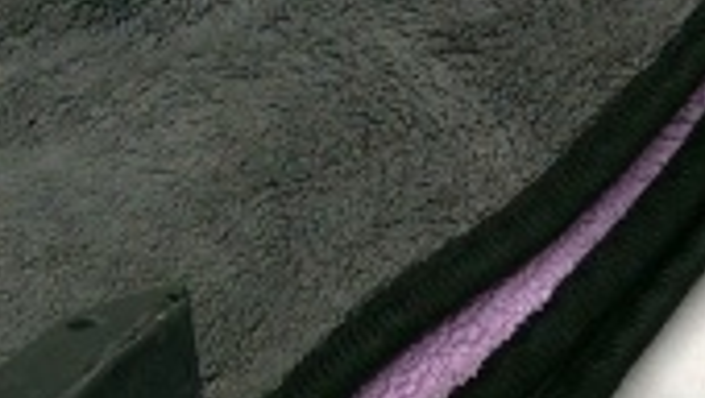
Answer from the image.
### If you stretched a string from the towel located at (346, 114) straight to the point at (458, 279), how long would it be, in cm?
approx. 4.4 cm

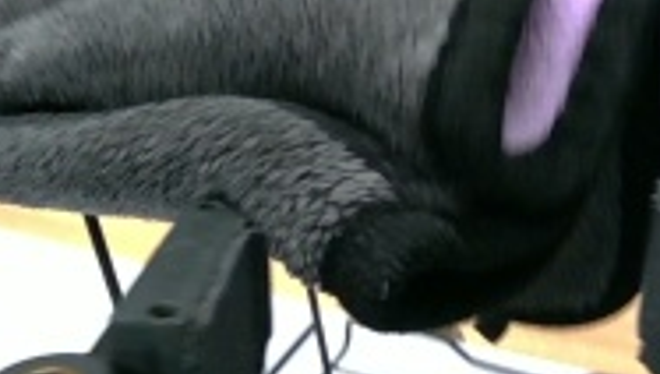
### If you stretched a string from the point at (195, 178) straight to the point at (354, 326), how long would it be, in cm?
approx. 34.6 cm

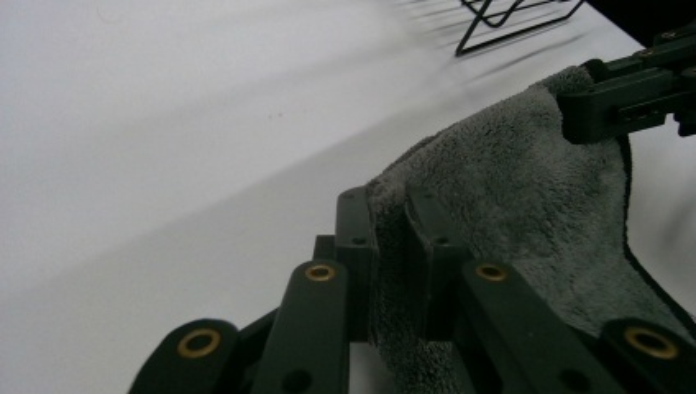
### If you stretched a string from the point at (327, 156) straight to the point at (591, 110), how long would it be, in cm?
approx. 12.3 cm

